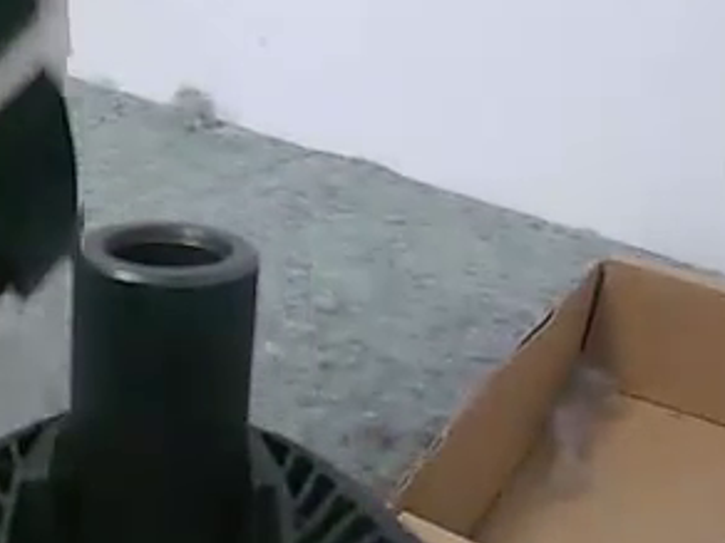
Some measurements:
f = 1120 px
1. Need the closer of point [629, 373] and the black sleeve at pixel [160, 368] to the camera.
The black sleeve at pixel [160, 368].
